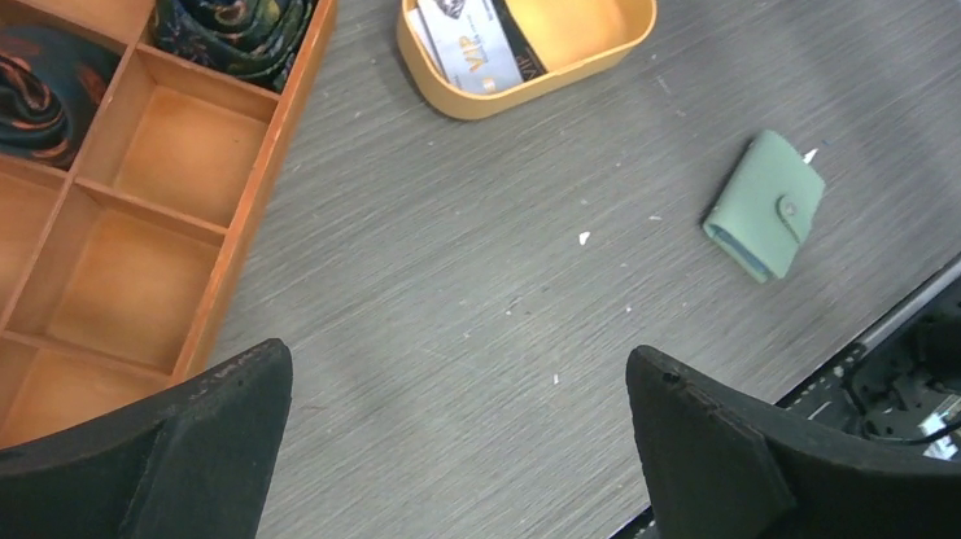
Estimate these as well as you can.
The oval orange plastic dish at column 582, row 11 is located 383 mm from the end effector's fingertips.
The card holder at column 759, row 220 is located 380 mm from the end effector's fingertips.
